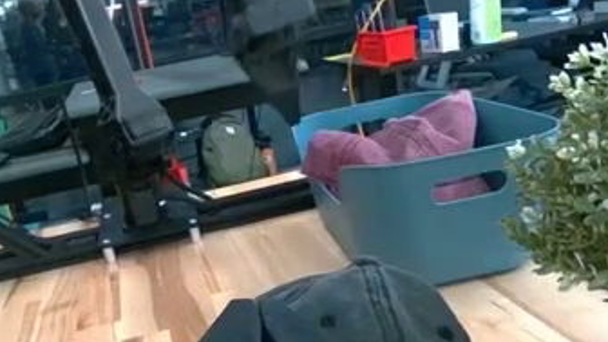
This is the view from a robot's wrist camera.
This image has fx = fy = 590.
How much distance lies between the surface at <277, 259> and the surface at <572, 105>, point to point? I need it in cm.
37.2 centimetres
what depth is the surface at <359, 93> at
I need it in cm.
262.1 centimetres
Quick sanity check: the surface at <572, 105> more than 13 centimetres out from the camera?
yes
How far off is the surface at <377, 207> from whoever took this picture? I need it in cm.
49.5 centimetres
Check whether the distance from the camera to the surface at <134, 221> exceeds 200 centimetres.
no
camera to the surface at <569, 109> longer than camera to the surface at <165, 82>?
no
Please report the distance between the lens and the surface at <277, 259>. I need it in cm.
62.8 centimetres
